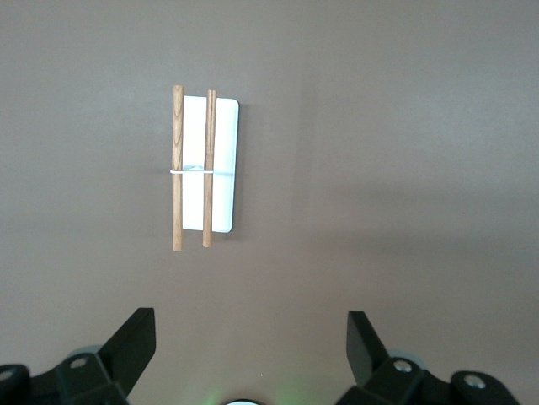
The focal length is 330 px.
**Is 180mm more than the distance from the fingertips to the rack at x=207, y=172?
a: Yes
b: No**
b

